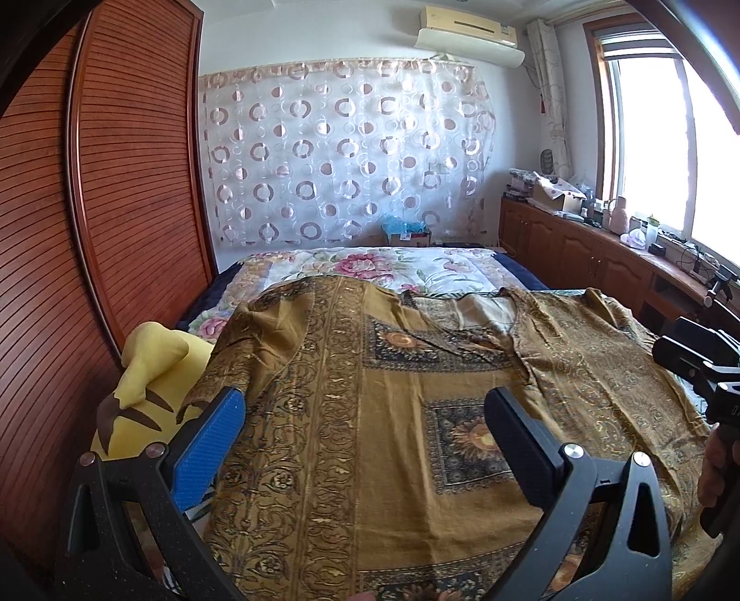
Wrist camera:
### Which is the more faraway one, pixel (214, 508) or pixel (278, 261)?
pixel (278, 261)

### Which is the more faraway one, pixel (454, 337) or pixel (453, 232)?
pixel (453, 232)

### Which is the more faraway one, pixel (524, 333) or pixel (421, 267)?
pixel (421, 267)

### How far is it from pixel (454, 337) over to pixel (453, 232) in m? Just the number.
1.96

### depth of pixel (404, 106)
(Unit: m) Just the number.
1.63

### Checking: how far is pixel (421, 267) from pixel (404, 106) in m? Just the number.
1.31

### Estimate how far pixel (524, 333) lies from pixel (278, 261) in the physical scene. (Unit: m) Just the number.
1.15

